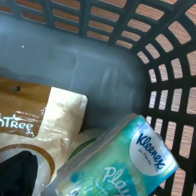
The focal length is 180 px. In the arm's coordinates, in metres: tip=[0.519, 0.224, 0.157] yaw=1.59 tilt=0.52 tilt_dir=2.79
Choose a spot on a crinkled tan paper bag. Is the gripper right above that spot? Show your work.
Crinkled tan paper bag: at (2, 119)
Spot straight below the gripper: (108, 157)
Offset right in the picture ~ -0.093 m
Offset up in the picture ~ 0.013 m
Picture right, in the arm's axes = (cos(yaw), sin(yaw)) = (cos(1.59), sin(1.59)) = (-0.019, 1.000)
Picture up, in the arm's axes = (-sin(yaw), cos(yaw)) = (-1.000, -0.019)
Move = offset right * picture right + offset up * picture up = -0.093 * (-0.019, 1.000) + 0.013 * (-1.000, -0.019) = (-0.011, -0.093) m
Goal = tip + move = (0.519, 0.224) + (-0.011, -0.093) = (0.508, 0.131) m
Distance to move = sqrt((-0.011)**2 + (-0.093)**2) = 0.094 m
Lined up (within 0.02 m)? 0.094 >= 0.02, so no
